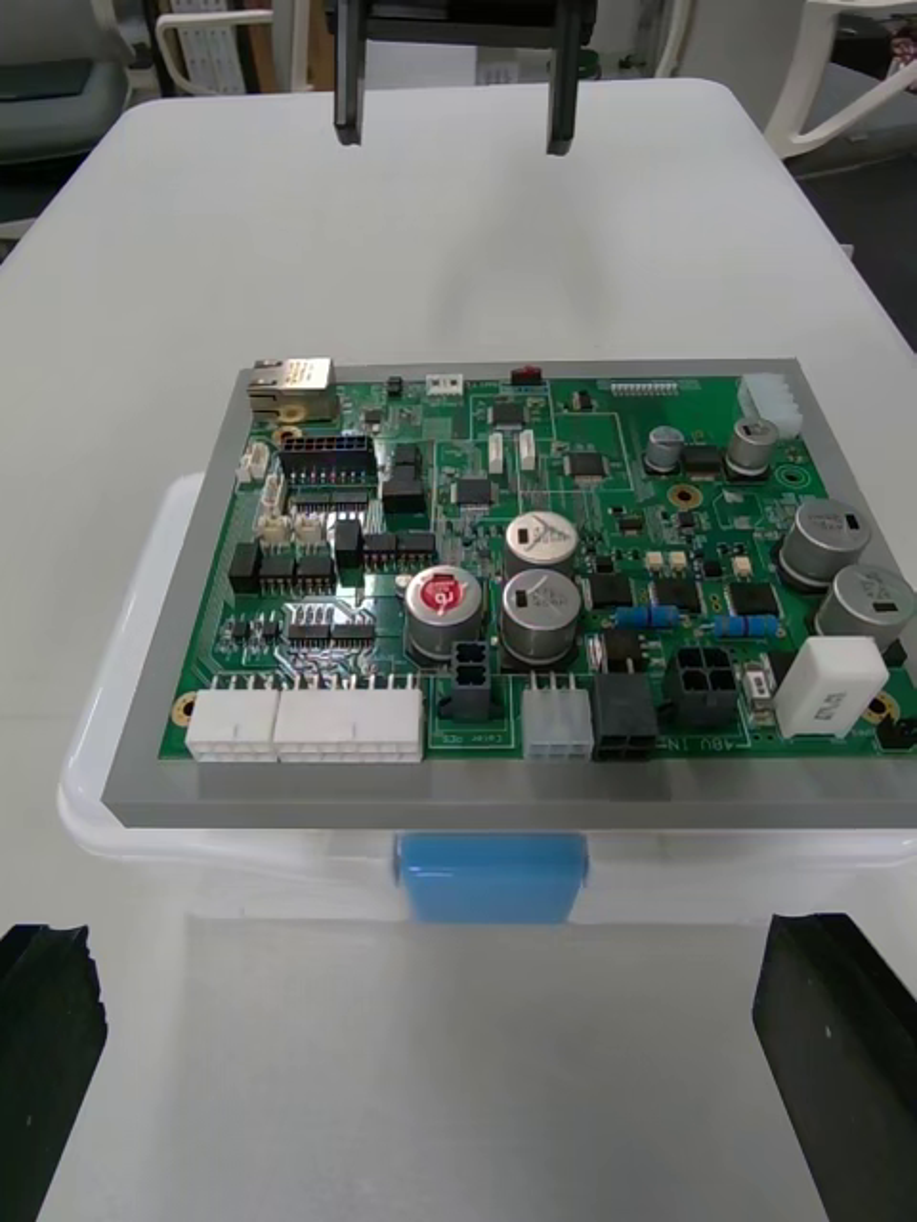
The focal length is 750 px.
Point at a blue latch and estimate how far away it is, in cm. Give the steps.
Position in the image: (486, 879)
Edge pixels: (396, 879), (585, 879)
Apparent span = 585 - 396 = 189 px
Physical span ≈ 5.1 cm
Distance = focal length * physical span / apparent span = 750 * 5.1 / 189 = 20.2 cm
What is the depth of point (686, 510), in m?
0.211
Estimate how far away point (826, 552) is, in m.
0.180
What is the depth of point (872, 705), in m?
0.169
